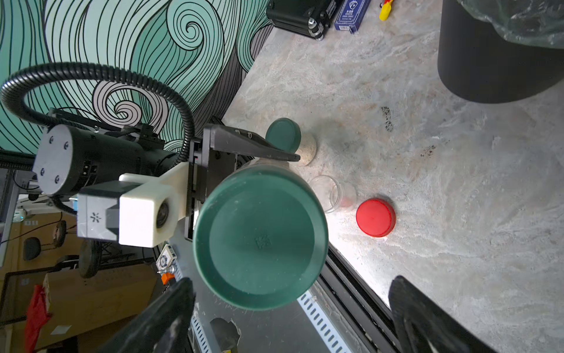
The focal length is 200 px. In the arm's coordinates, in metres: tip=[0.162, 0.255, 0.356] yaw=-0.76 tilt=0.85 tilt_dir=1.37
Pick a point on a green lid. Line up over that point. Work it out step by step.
Green lid: pixel (261, 236)
Going straight down, the gripper lands at: (309, 276)
Offset right in the picture: about -0.018 m
Offset up in the picture: about 0.022 m
Picture right, in the arm's axes = (cos(yaw), sin(yaw)) = (cos(-0.76), sin(-0.76)) = (0.725, -0.689)
Picture up, in the arm's axes = (-sin(yaw), cos(yaw)) = (0.689, 0.725)
Move = offset right * picture right + offset up * picture up = -0.018 * (0.725, -0.689) + 0.022 * (0.689, 0.725) = (0.002, 0.028) m
Target = tip + move = (0.162, 0.255) + (0.002, 0.028) = (0.164, 0.283) m
Distance to move = sqrt(0.002^2 + 0.028^2) = 0.028 m
Already lined up (within 0.02 m)? 0.028 >= 0.02, so no
